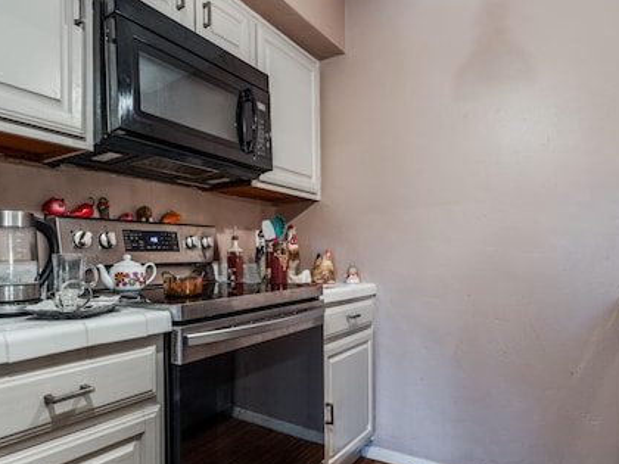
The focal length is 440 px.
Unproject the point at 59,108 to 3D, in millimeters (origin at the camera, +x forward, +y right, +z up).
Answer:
(1162, -674, 332)

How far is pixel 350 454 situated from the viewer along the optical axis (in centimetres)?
189

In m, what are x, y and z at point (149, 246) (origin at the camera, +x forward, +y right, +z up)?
(1.65, -0.61, -0.06)

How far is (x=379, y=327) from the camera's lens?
2155 mm

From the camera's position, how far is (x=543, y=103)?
1.86 m

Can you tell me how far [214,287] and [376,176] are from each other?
101 centimetres

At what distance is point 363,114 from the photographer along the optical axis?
7.42ft

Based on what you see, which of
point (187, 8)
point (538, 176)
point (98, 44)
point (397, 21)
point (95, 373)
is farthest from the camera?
point (397, 21)

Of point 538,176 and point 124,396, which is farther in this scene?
point 538,176

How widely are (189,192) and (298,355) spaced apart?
0.88 meters

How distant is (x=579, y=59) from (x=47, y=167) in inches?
77.4

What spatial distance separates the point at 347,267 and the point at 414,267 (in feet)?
1.13

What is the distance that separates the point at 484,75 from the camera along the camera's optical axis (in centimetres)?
198

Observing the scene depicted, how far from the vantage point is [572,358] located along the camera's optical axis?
1779 mm

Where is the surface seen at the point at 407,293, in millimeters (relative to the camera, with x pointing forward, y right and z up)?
(2104, 451, -293)

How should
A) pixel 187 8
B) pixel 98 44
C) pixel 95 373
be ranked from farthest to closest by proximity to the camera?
1. pixel 187 8
2. pixel 98 44
3. pixel 95 373

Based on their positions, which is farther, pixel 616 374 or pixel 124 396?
pixel 616 374

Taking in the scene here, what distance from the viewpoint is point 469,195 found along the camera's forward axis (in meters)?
1.99

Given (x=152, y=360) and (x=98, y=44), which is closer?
(x=152, y=360)

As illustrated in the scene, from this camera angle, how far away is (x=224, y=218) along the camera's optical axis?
2128mm

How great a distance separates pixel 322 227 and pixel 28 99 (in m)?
1.51

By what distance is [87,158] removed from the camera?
1.37 m

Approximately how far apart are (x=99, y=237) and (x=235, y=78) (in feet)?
2.50
